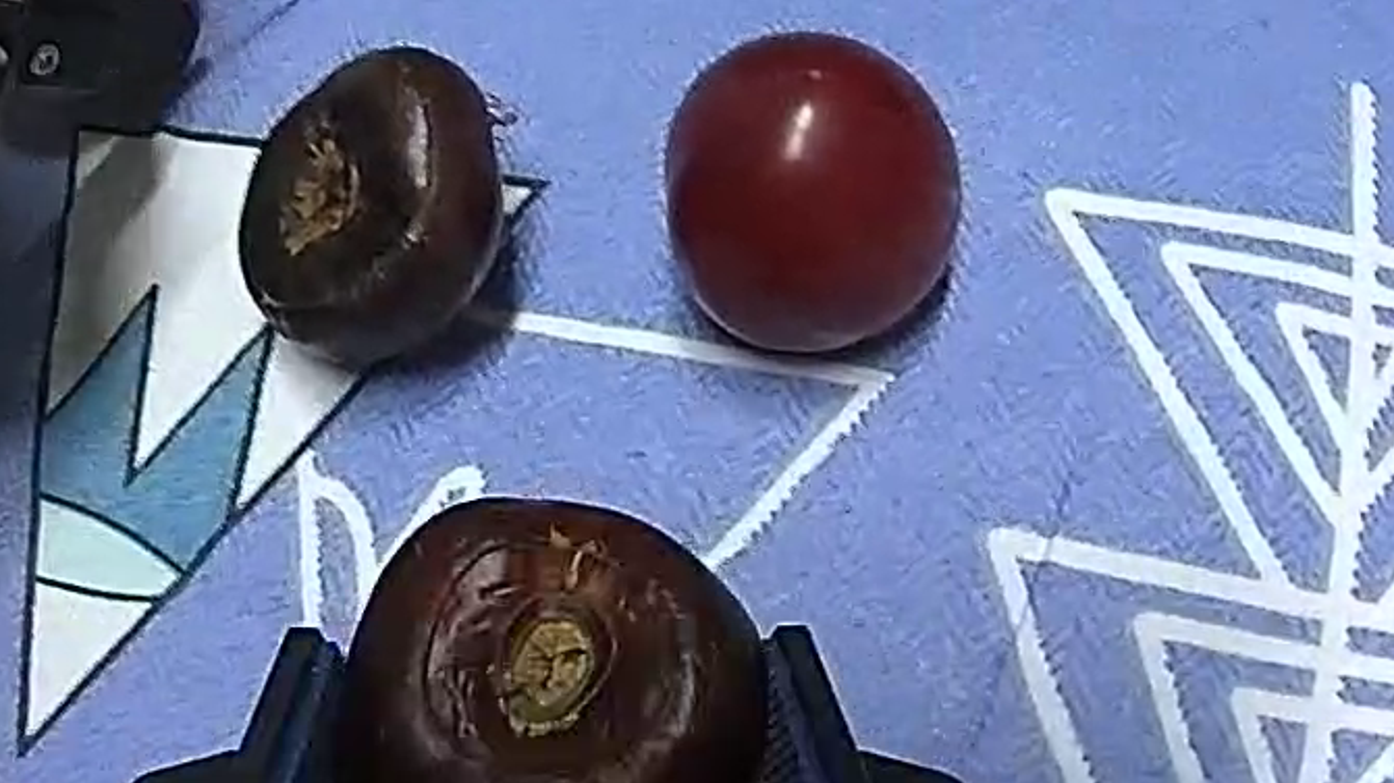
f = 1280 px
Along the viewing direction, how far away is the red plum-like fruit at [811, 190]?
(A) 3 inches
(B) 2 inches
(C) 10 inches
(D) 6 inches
(D) 6 inches
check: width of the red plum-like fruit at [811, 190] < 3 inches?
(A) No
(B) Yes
(B) Yes
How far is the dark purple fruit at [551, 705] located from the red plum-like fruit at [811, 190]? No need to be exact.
3 inches.
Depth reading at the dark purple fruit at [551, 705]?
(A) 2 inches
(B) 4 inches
(B) 4 inches
